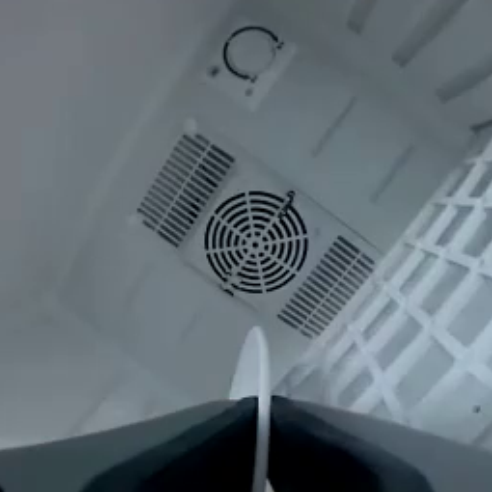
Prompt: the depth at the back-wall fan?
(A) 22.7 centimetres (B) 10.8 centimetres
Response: (A) 22.7 centimetres

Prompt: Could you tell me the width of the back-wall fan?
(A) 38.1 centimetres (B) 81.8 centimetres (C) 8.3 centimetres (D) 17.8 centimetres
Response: (C) 8.3 centimetres

